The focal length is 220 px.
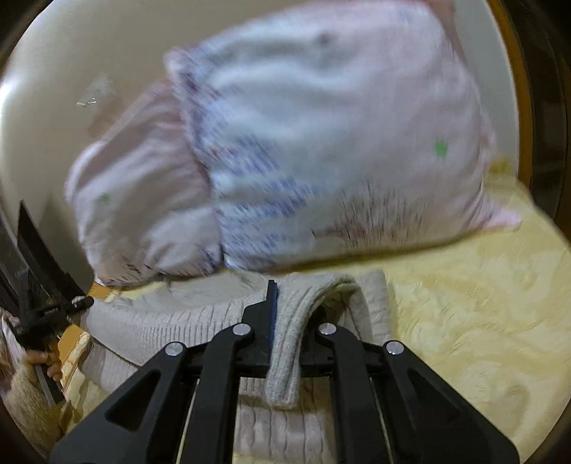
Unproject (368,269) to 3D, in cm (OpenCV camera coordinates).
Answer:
(10.4, 4.5, 25.5)

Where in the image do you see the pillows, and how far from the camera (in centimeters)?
(321,142), 20.8 centimeters

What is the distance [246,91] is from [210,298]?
289mm

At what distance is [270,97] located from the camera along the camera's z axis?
0.709 ft

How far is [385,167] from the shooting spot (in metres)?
0.197

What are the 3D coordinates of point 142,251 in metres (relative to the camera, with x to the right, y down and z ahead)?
(-0.274, 0.035, 0.359)

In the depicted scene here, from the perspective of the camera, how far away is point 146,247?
1.160 feet

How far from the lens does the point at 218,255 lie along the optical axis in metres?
0.343

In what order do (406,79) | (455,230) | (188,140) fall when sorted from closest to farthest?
(406,79)
(455,230)
(188,140)

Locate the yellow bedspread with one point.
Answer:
(481,321)

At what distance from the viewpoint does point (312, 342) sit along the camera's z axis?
7.9cm

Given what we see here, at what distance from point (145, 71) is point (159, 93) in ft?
0.489

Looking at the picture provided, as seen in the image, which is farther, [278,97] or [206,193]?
[206,193]

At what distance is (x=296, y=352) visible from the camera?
0.239ft

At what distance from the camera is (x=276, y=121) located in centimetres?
22.0

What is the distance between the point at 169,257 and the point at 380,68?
411 millimetres

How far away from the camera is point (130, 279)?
408 mm

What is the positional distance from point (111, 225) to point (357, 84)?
45.1 cm
